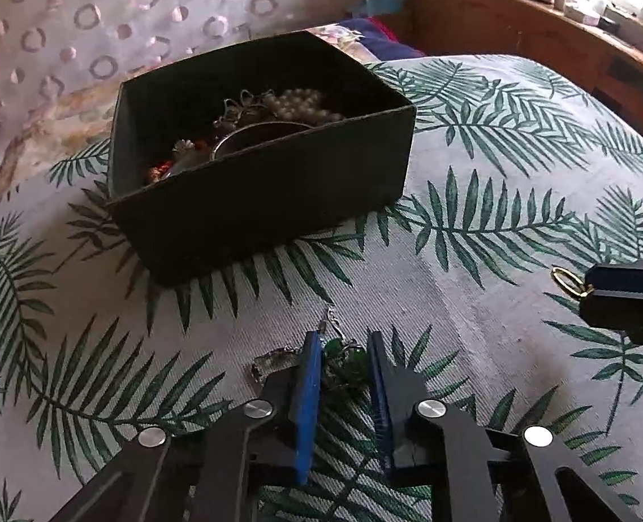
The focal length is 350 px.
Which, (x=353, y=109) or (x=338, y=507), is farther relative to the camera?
(x=353, y=109)

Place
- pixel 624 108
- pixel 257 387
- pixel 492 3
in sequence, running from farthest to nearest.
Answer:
1. pixel 492 3
2. pixel 624 108
3. pixel 257 387

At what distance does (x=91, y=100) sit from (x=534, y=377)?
4.354ft

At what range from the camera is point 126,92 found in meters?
0.17

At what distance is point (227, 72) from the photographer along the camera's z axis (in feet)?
0.65

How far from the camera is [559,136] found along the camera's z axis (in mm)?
214

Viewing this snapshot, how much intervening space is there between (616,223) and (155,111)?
0.30 m

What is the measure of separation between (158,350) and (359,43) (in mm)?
1215

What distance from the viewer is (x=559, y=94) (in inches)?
10.35

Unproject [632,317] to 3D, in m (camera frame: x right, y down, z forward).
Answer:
(0.114, 0.022, 0.089)

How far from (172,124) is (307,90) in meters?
0.09

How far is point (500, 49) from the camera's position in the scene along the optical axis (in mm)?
1108

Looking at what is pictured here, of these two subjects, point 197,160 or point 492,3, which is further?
point 492,3

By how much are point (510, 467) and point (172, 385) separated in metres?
0.12

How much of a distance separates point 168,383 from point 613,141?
0.37 m

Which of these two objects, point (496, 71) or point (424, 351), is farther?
point (496, 71)

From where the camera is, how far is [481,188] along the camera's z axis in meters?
0.18

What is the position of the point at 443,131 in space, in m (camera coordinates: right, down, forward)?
(0.081, -0.087, 0.212)

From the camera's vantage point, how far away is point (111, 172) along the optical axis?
11.5cm

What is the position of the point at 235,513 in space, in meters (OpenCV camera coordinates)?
(-0.016, 0.045, 0.049)

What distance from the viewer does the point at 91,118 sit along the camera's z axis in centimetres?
84.8

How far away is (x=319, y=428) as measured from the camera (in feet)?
0.37

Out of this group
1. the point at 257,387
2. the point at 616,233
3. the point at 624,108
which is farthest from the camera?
the point at 624,108
